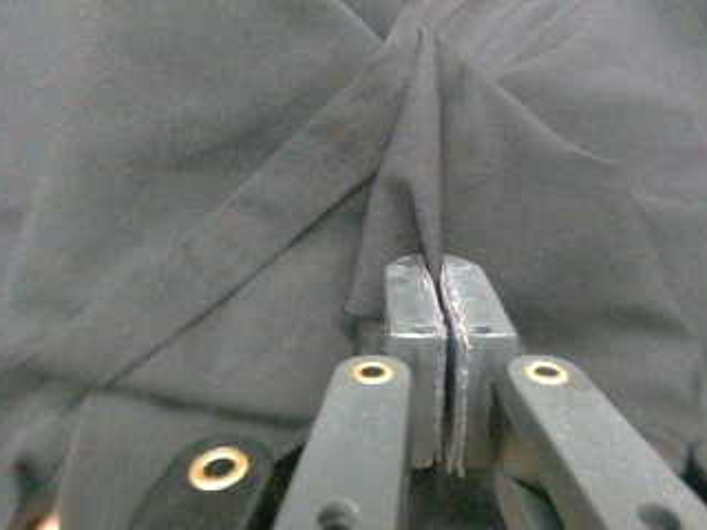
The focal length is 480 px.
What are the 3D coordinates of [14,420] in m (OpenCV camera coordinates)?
(-0.078, 0.036, 0.116)

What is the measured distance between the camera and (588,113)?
0.169m

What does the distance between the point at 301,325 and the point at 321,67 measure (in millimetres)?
104

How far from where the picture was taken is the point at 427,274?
0.106 meters

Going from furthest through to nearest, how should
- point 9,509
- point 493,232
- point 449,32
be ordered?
point 449,32 > point 493,232 > point 9,509

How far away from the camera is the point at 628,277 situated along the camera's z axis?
0.125 metres

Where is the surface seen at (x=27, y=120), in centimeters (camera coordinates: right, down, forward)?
(-12.2, -5.4, 18.8)

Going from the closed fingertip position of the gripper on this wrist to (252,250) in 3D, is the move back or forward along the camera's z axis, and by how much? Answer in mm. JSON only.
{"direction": "forward", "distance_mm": 33}

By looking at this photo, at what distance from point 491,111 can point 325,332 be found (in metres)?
0.095

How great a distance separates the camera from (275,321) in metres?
0.128

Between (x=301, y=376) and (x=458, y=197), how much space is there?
0.073 meters

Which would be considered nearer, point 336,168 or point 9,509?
point 9,509

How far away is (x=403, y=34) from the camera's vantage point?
0.180 meters

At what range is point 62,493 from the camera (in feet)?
0.328

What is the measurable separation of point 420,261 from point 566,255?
44mm

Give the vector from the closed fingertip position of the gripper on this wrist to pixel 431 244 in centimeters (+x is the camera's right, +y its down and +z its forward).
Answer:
(0.3, -1.2, 0.9)

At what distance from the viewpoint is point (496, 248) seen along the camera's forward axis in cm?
13.6

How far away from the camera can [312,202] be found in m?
0.153

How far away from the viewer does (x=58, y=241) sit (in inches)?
5.87

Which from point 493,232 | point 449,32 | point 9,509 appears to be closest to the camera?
point 9,509

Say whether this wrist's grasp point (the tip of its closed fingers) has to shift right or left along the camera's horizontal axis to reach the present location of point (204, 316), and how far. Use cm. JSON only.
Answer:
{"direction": "left", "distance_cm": 5.7}

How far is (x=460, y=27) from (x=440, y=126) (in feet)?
0.208

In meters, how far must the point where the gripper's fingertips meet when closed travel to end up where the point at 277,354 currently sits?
0.040

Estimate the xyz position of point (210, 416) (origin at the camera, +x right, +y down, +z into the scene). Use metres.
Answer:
(-0.033, 0.035, 0.113)

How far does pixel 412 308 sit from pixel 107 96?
0.148 metres

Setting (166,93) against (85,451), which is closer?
(85,451)

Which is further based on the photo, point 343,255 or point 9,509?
point 343,255
